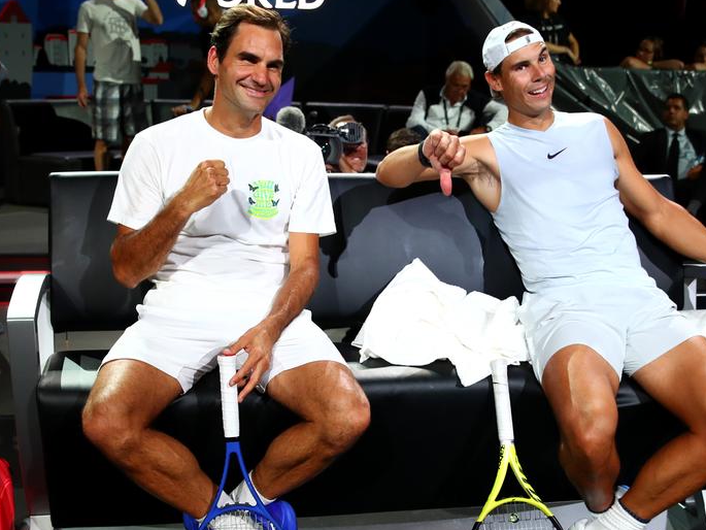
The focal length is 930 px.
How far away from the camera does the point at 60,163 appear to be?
7494 mm

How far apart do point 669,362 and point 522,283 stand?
697mm

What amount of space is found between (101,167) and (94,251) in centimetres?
418

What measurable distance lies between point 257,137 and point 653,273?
1470 mm

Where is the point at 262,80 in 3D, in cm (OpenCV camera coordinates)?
(-26, -54, 276)

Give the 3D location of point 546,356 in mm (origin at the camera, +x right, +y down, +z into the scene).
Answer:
(568, 267, 2686)

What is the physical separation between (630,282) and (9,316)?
1.85m

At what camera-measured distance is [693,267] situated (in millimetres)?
3217

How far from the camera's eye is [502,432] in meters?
2.42

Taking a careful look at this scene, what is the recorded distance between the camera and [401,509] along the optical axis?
2791 mm

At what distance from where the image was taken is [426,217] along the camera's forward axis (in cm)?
324

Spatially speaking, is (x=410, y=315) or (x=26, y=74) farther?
(x=26, y=74)

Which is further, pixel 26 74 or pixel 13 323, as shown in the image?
pixel 26 74

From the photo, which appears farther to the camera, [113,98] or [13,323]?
[113,98]

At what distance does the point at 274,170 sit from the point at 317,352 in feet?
1.86

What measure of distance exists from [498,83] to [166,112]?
518 centimetres

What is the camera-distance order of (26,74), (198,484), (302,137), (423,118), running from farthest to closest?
(26,74) > (423,118) > (302,137) > (198,484)

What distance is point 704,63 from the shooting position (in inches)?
320

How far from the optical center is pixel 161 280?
2.79 m

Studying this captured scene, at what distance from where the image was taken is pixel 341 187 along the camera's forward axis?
10.6ft

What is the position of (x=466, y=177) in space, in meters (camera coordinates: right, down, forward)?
(0.38, -0.29, 3.13)

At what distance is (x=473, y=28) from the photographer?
26.9ft

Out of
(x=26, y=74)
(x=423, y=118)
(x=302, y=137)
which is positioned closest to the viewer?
(x=302, y=137)
